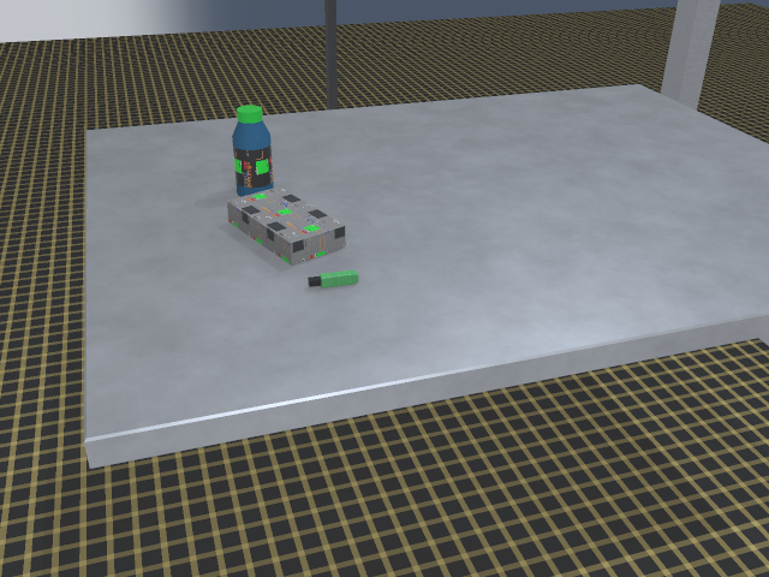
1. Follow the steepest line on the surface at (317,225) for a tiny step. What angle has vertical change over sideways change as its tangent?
0 degrees
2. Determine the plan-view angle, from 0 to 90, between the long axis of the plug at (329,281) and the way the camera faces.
74 degrees
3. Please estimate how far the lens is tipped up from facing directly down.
60 degrees
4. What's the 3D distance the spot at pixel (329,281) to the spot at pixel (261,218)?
13cm
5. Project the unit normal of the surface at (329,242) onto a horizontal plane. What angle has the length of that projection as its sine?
90 degrees
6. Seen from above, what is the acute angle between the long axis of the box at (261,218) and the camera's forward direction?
39 degrees
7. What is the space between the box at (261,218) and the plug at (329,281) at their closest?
5cm
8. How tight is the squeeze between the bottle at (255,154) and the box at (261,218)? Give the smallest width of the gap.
4cm
